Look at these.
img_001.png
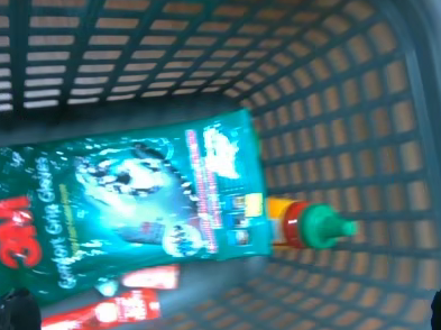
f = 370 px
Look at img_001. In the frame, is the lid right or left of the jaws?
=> Right.
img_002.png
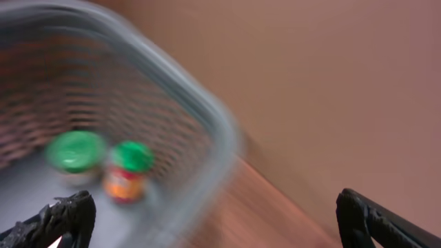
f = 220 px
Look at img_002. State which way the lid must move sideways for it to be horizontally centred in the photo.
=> Right.
